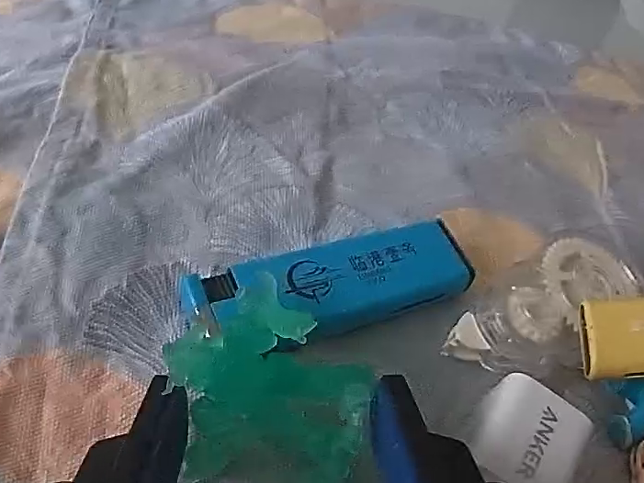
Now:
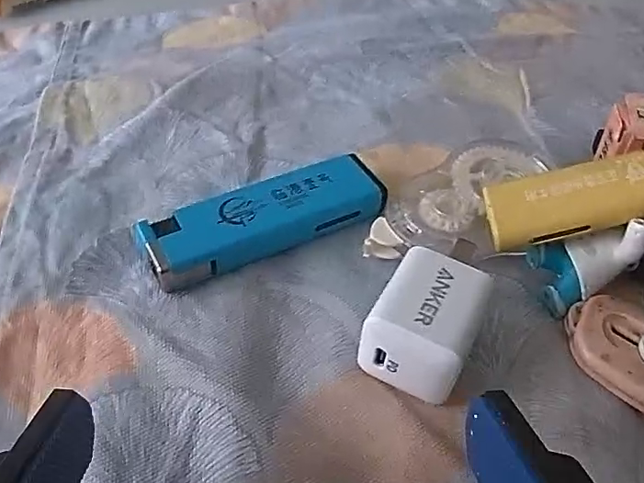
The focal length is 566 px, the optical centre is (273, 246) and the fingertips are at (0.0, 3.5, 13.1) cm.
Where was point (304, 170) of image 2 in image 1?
[386, 234]
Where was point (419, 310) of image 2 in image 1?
[522, 458]
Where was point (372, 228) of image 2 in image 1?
[457, 323]
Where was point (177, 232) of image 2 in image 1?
[235, 297]
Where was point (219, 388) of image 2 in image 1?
out of view
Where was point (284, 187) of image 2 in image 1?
[363, 255]
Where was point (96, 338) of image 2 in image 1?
[119, 413]
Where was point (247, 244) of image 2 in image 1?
[317, 325]
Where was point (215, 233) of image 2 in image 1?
[281, 306]
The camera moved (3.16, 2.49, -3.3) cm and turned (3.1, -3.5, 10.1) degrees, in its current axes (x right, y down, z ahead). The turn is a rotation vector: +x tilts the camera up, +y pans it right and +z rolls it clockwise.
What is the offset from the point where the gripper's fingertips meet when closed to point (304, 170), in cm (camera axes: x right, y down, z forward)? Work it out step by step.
In image 1: (386, 234)
Lens distortion: small
With the camera's turn undone = (386, 234) rotated by (-3.1, 3.5, -10.1) degrees = (421, 242)
Disparity in x = 421 - 304 = 117 px
Pixels from centre = 421 - 273 = 148 px
Depth = (focal length * move right - pixels from centre * move ahead) / disparity = (566 * 3.16 - 148 * (-3.3)) / 117 = (1788.56 - (-488.4)) / 117 = 2276.96 / 117 = 19.5 cm
Right of the camera = (x - centre x) * depth / focal length = (304 - 273) * 19.5 / 566 = 1.1 cm
Down from the camera = (y - centre y) * depth / focal length = (170 - 246) * 19.5 / 566 = -2.6 cm
Offset = (right, down, depth) - fingertips = (1.1, -2.6, 19.5) - (0.0, 3.5, 13.1) = (1.1, -6.1, 6.4) cm
Between the fingers? no
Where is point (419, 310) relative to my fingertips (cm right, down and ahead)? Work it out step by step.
In image 1: (522, 458)
Lens distortion: too large to triangulate
Depth: about 13.3 cm
Right of the camera = (x - centre x) * depth / focal length = (419 - 273) * 13.3 / 566 = 3.4 cm
Down from the camera = (y - centre y) * depth / focal length = (310 - 246) * 13.3 / 566 = 1.5 cm
Offset = (right, down, depth) - fingertips = (3.4, 1.5, 13.3) - (0.0, 3.5, 13.1) = (3.4, -2.0, 0.2) cm
Between the fingers? no
